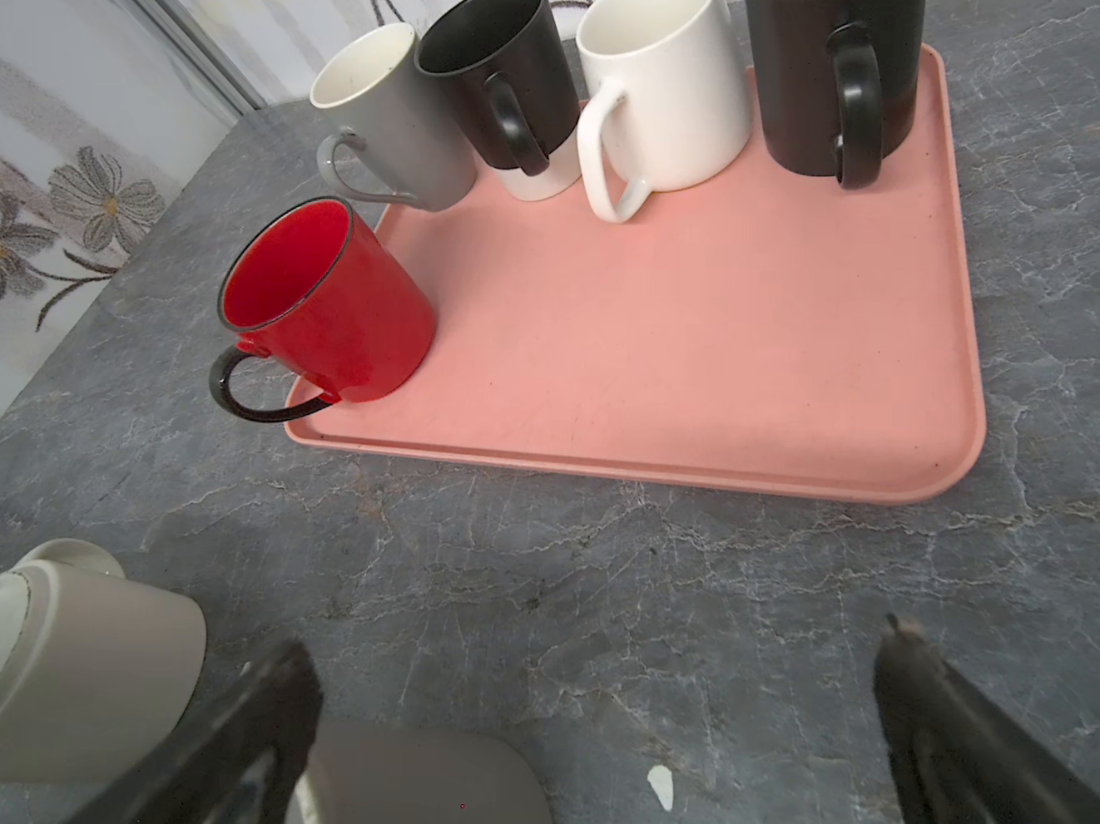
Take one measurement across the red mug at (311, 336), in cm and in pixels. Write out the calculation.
Physical span ≈ 10.8 cm
Edges: (242, 253), (364, 401)
Apparent span = √((364 - 242)² + (401 - 253)²) = 192 px
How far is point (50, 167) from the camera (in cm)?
59.6
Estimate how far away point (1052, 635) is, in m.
0.18
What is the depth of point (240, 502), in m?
0.35
